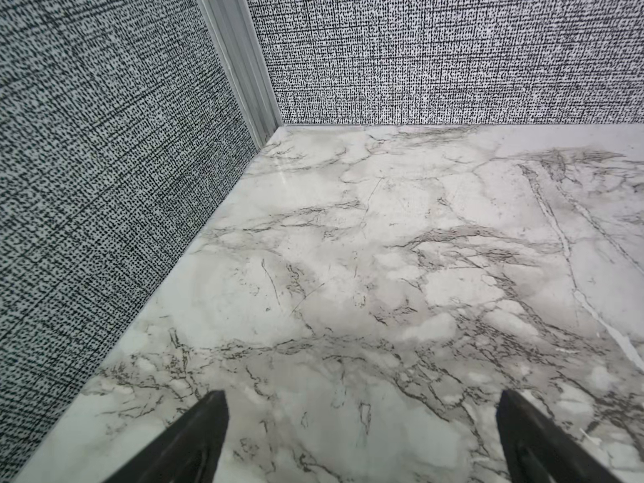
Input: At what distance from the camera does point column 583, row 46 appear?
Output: 306 millimetres
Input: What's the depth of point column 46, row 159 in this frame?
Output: 278 millimetres
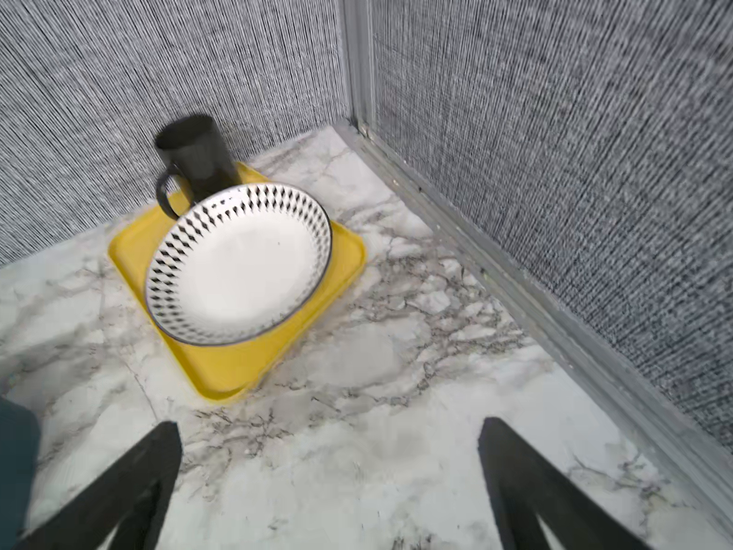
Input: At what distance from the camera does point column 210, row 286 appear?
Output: 333 millimetres
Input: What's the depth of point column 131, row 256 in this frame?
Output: 372 millimetres
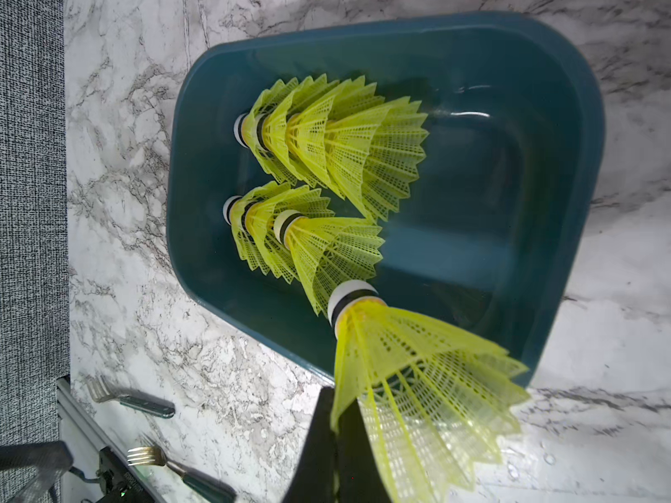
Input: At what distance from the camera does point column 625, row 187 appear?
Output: 136 millimetres
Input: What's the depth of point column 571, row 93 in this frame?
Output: 95 millimetres
